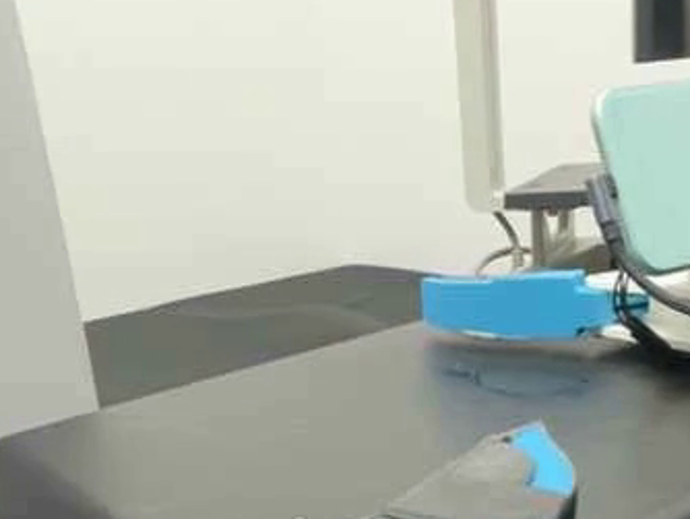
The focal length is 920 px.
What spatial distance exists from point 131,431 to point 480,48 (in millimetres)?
384

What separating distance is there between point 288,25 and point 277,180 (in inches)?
8.50

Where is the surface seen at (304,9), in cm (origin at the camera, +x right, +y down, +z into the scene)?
(-5.5, -35.5, 137.9)

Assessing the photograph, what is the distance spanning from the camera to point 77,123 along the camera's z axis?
1.170 m

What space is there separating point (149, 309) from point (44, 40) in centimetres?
34.6

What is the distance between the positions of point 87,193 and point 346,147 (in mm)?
392

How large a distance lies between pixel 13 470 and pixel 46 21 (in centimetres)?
87.8

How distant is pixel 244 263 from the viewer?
4.395ft

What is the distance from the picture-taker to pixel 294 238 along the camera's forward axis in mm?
1393

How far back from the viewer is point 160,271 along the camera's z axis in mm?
1253

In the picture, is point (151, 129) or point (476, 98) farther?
point (151, 129)

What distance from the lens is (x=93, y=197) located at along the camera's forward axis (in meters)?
1.189

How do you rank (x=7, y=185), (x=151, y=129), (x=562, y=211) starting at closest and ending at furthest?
1. (x=7, y=185)
2. (x=562, y=211)
3. (x=151, y=129)

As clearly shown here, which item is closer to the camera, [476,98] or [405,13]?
[476,98]

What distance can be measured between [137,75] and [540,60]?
0.503 metres

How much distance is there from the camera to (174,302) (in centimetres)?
126.2

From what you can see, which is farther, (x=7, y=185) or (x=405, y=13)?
(x=405, y=13)

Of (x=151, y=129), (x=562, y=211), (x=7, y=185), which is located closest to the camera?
(x=7, y=185)

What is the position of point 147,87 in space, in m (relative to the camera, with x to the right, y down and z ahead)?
(-0.249, -0.215, 1.227)

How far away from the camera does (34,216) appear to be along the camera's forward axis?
458 millimetres

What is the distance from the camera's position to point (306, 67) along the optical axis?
4.554 ft

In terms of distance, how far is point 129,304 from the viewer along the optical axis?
122.7cm

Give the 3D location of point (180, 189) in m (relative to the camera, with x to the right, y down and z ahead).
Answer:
(-0.218, -0.092, 1.266)
